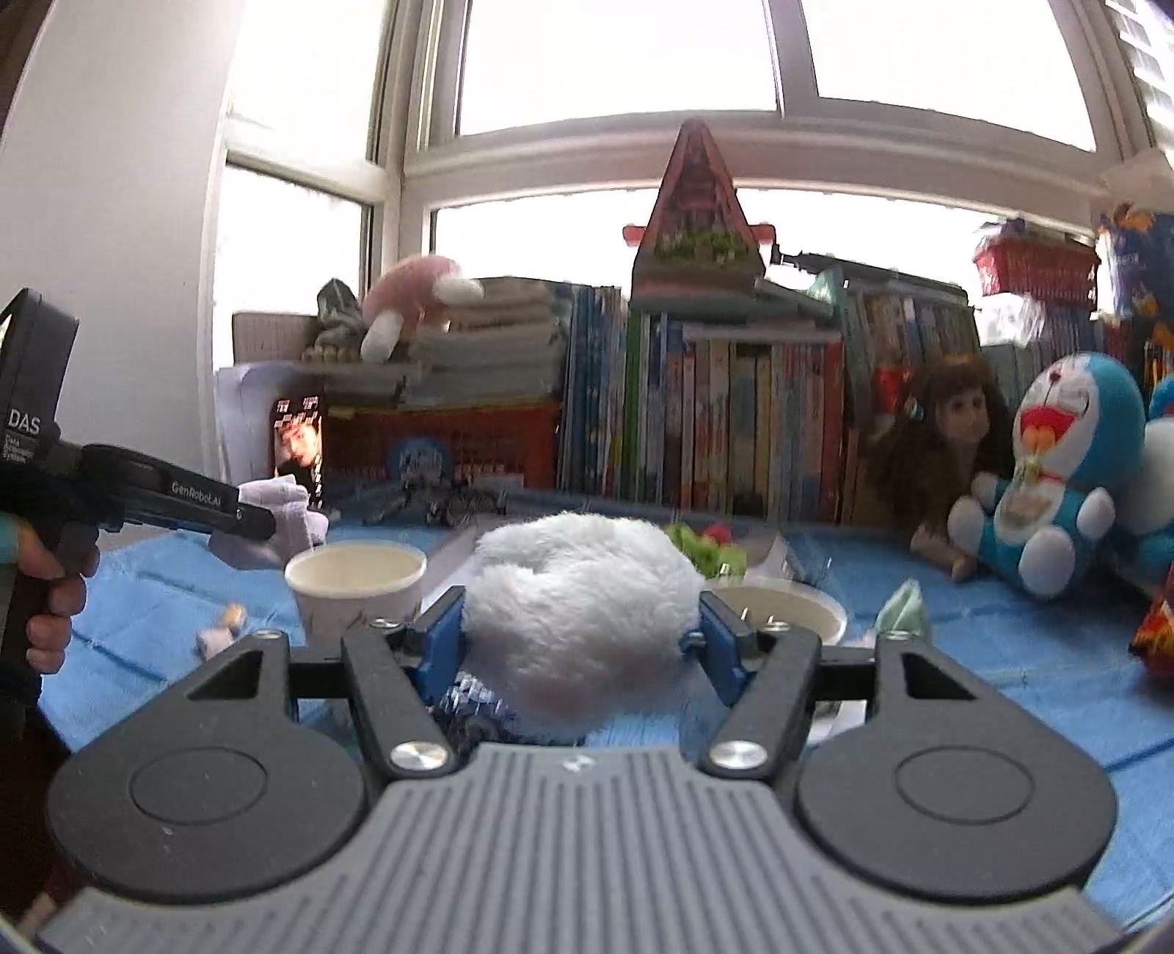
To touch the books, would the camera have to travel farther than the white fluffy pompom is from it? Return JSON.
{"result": "yes"}
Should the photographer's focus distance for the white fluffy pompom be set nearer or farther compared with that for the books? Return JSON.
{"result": "nearer"}
